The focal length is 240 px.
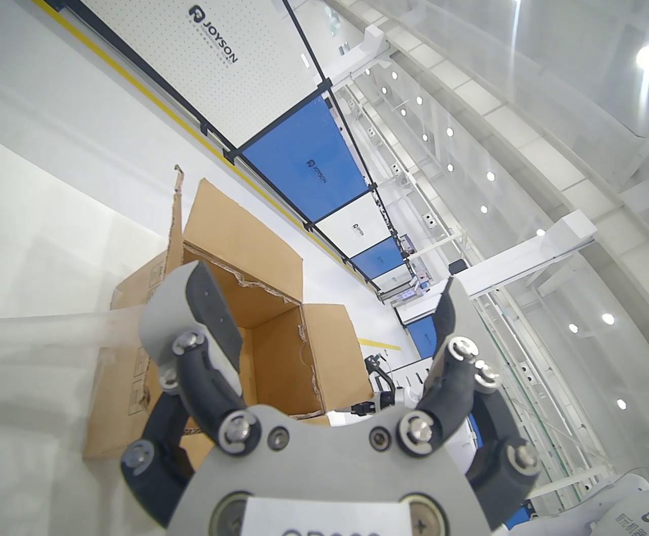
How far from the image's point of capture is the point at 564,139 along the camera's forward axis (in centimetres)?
406.3

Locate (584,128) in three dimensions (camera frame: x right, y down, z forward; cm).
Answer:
(433.2, -237.7, 365.7)

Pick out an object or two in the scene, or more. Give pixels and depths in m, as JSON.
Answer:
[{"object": "open box", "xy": [275, 325], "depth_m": 0.581}]

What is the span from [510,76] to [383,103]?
343.3 cm

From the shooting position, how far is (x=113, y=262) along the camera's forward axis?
38.6 centimetres

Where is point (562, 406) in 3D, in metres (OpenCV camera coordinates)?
(5.285, 3.134, 5.030)

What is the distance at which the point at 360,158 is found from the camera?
9.051 ft

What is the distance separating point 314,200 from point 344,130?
35.36 inches

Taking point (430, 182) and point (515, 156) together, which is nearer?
point (515, 156)

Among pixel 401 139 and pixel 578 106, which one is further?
pixel 401 139

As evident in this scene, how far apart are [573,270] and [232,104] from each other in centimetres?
669.2

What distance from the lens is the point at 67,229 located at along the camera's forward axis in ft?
1.126

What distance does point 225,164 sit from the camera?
2146 millimetres

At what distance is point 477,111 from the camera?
4.829 m

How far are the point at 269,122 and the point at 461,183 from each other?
583.2 cm

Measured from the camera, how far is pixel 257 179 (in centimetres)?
255.7

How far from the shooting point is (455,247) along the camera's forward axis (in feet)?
20.793

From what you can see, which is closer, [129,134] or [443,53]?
[129,134]
